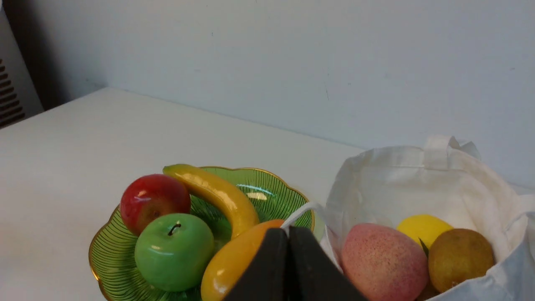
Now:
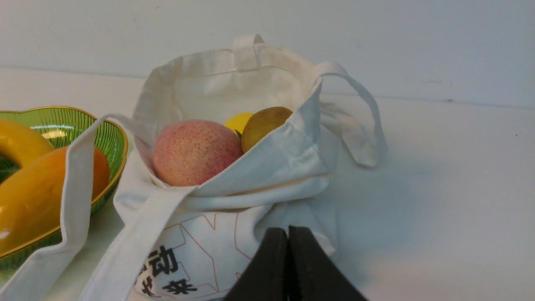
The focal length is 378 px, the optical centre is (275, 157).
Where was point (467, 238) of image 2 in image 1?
out of view
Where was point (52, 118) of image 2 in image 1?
[253, 179]
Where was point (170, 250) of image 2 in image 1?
out of view
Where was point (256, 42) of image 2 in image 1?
[450, 145]
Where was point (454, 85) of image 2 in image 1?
out of view
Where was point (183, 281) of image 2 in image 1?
out of view
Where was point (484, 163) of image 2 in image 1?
out of view
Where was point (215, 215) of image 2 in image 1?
out of view
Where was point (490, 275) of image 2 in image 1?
out of view
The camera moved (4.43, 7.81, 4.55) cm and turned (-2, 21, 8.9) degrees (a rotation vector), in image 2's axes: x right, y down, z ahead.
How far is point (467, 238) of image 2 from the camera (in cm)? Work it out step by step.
In image 1: out of view, so can't triangulate
Estimated depth ≈ 33.5 cm
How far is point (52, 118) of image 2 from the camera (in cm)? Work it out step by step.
In image 1: (253, 179)
Lens distortion: small
Without the rotation = (253, 179) rotated by (2, -21, -8.9) degrees = (108, 182)
Parallax in y = 182 - 118 = 64 px
Pixels from centre = 182 - 157 = 25 px
Depth = (focal length * move down - pixels from centre * move ahead) / parallax = (378 * 7.81 - 25 * 4.55) / 64 = (2952.18 - 113.75) / 64 = 2838.43 / 64 = 44.4 cm
